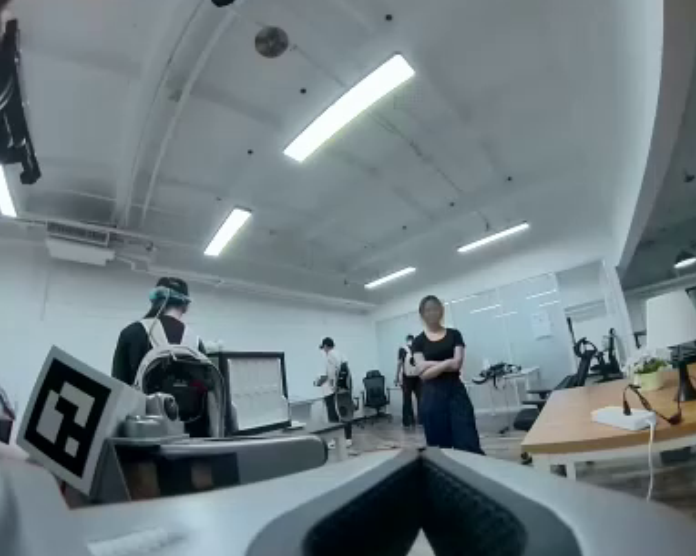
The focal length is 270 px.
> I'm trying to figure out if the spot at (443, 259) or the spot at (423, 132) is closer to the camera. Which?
the spot at (423, 132)
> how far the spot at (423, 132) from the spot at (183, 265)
~13.3 feet
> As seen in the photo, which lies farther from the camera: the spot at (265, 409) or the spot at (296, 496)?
the spot at (265, 409)
